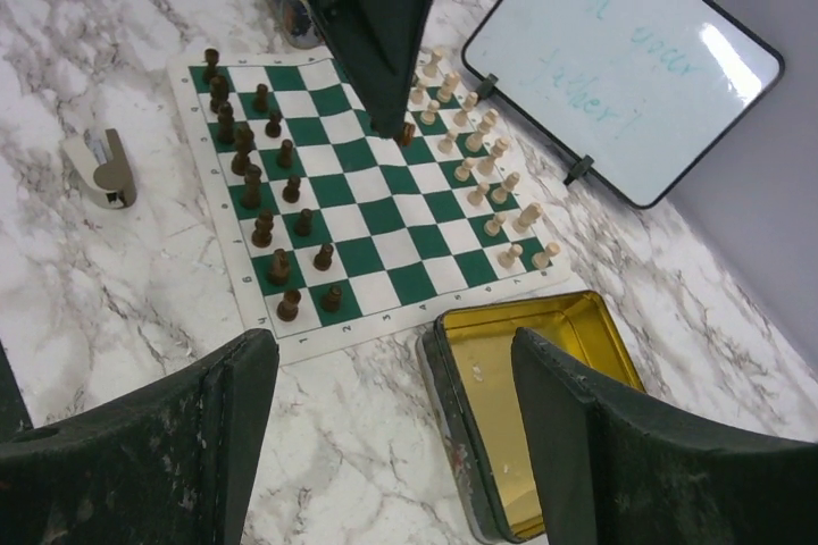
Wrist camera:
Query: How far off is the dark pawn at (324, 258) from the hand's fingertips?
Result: Around 27.4 cm.
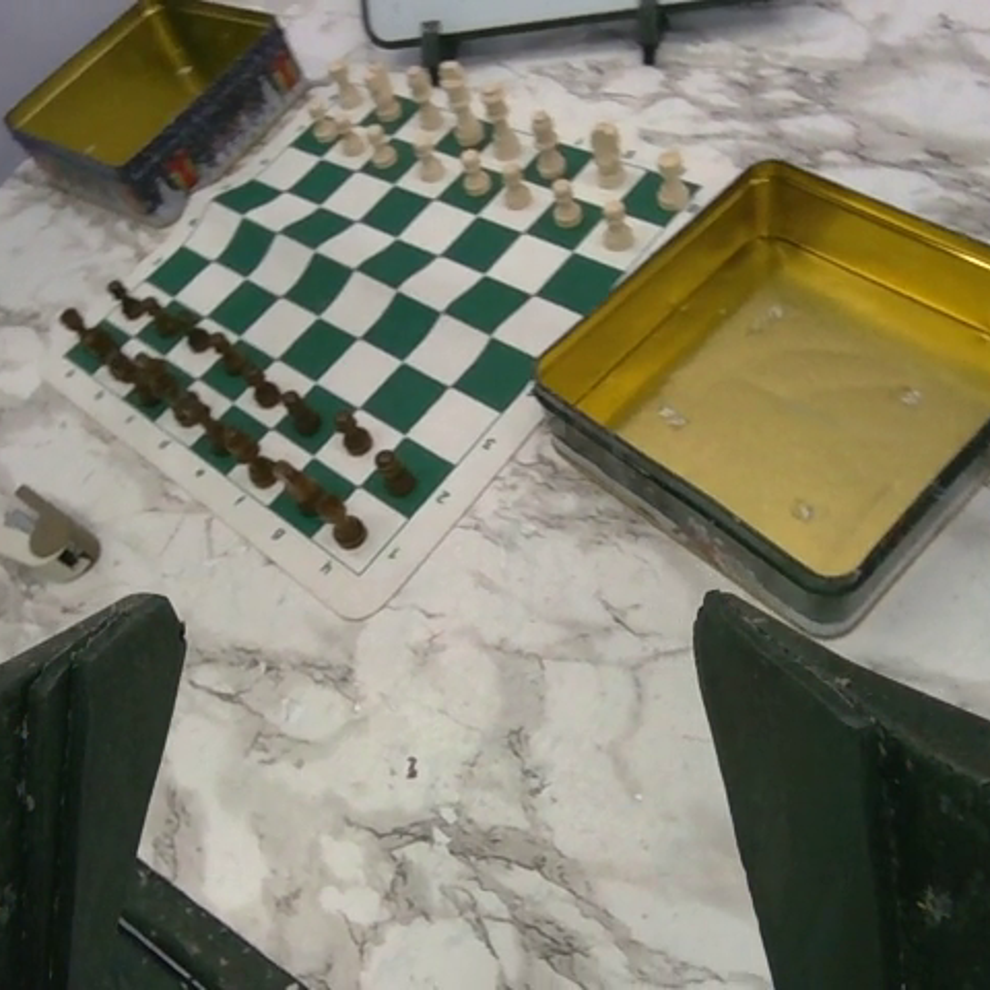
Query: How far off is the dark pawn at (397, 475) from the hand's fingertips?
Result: Around 30.0 cm.
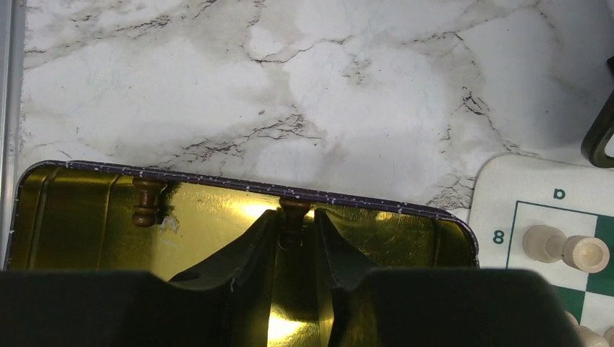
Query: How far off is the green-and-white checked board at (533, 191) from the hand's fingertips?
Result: Around 11.6 cm.
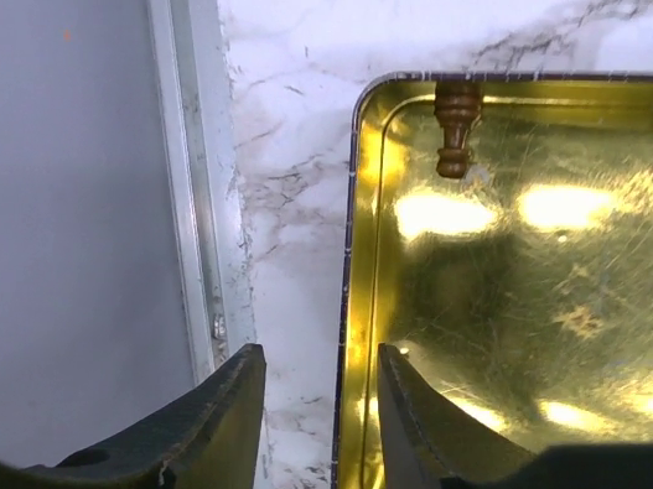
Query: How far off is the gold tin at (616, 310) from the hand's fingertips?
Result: Around 11.4 cm.
